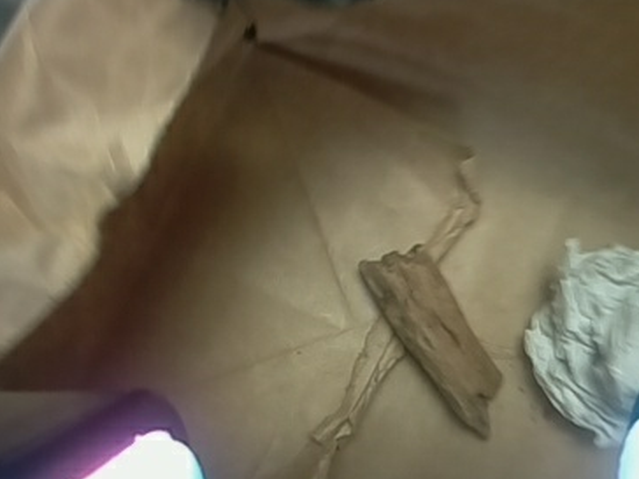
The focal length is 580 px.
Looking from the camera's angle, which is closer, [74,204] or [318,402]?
[74,204]

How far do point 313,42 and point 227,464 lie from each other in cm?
14.2

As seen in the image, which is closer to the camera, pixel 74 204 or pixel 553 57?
pixel 74 204

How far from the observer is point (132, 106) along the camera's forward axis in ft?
0.322

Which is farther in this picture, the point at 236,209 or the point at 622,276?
the point at 236,209

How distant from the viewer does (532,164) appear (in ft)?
0.631

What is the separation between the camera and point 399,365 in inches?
7.50

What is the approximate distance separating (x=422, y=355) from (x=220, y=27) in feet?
0.381

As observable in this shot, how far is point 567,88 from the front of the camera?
0.578 ft

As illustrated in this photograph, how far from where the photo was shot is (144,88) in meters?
0.098

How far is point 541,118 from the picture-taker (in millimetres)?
187

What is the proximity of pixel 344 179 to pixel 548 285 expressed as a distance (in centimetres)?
7.8

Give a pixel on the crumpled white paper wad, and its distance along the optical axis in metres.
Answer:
[622,341], 0.153 metres

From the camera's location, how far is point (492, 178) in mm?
194

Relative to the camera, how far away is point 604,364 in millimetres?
157

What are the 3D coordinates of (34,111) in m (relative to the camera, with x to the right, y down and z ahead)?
(-0.046, -0.021, 0.096)

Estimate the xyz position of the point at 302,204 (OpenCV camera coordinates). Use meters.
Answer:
(-0.006, -0.012, 0.198)

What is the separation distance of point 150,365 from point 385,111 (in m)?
0.116
